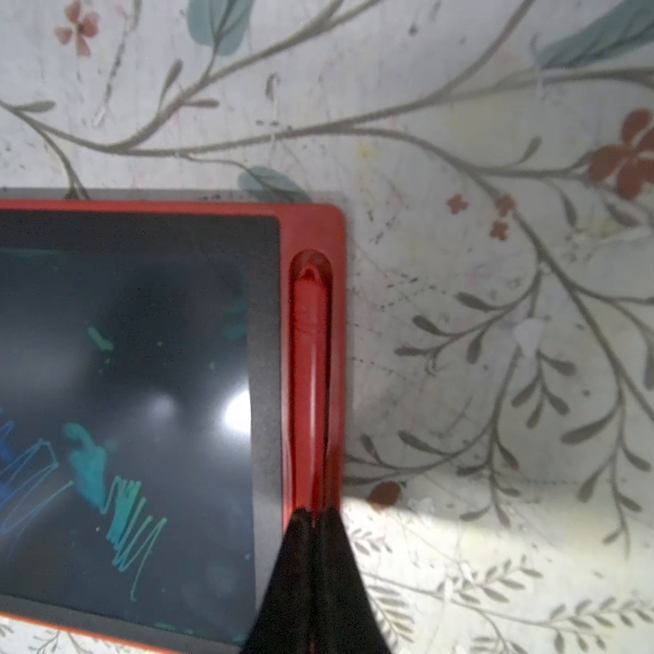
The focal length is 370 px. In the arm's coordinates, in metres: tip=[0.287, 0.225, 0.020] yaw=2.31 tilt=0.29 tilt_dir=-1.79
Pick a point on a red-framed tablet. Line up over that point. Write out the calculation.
Red-framed tablet: pixel (79, 366)
Going straight down, the gripper lands at: (328, 504)
Offset right in the picture ~ -0.071 m
Offset up in the picture ~ 0.035 m
Picture right, in the arm's axes = (cos(yaw), sin(yaw)) = (cos(2.31), sin(2.31)) = (-0.674, 0.739)
Picture up, in the arm's axes = (-sin(yaw), cos(yaw)) = (-0.739, -0.674)
Move = offset right * picture right + offset up * picture up = -0.071 * (-0.674, 0.739) + 0.035 * (-0.739, -0.674) = (0.022, -0.076) m
New position = tip + move = (0.287, 0.225) + (0.022, -0.076) = (0.309, 0.149) m
Length of the move = sqrt(0.022**2 + (-0.076)**2) = 0.079 m
Lined up before moving (within 0.02 m)? 0.079 >= 0.02, so no
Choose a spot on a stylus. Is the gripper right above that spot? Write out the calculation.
Stylus: pixel (312, 289)
Going straight down, the gripper lands at: (328, 504)
Offset right in the picture ~ -0.003 m
Offset up in the picture ~ 0.058 m
Picture right, in the arm's axes = (cos(yaw), sin(yaw)) = (cos(2.31), sin(2.31)) = (-0.674, 0.739)
Picture up, in the arm's axes = (-sin(yaw), cos(yaw)) = (-0.739, -0.674)
Move = offset right * picture right + offset up * picture up = -0.003 * (-0.674, 0.739) + 0.058 * (-0.739, -0.674) = (-0.041, -0.041) m
New position = tip + move = (0.287, 0.225) + (-0.041, -0.041) = (0.246, 0.184) m
Length of the move = sqrt((-0.041)**2 + (-0.041)**2) = 0.058 m
Lined up (within 0.02 m)? 0.058 >= 0.02, so no
